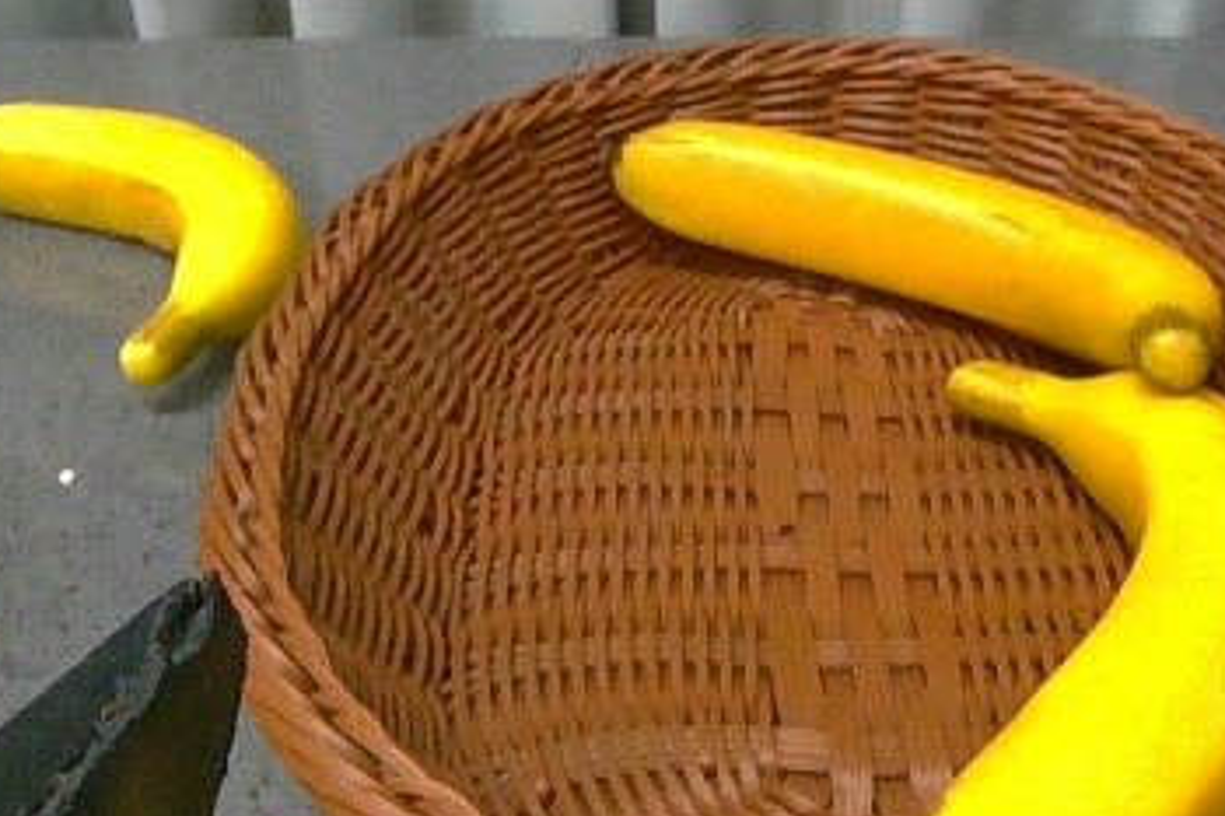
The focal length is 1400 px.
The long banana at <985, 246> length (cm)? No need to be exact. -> 17
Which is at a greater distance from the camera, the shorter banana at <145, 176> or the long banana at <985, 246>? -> shorter banana
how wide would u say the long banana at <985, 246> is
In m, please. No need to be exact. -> 0.04
